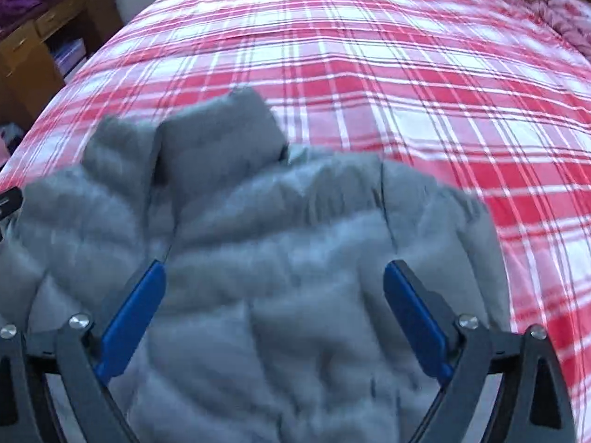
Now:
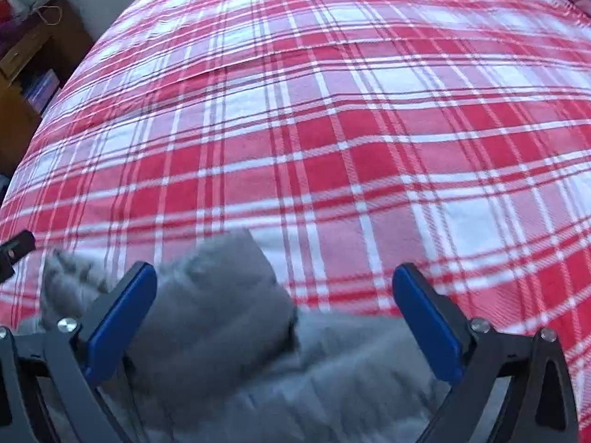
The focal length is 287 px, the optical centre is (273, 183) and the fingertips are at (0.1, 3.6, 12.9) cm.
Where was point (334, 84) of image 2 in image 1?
[331, 49]
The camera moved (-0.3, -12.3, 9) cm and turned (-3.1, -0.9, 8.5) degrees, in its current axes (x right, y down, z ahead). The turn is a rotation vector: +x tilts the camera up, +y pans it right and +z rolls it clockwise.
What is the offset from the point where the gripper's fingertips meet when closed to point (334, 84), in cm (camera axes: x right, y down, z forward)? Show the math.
Same point in image 1: (331, 49)
Lens distortion: too large to triangulate
Estimated depth ≈ 26.8 cm
Right of the camera ≈ 6.1 cm
Down from the camera ≈ -9.8 cm
From the fingertips = (right, down, depth) - fingertips = (6.1, -9.8, 26.8) - (0.1, 3.6, 12.9) = (6.0, -13.4, 13.9) cm
Is that point where the fingertips would close? no
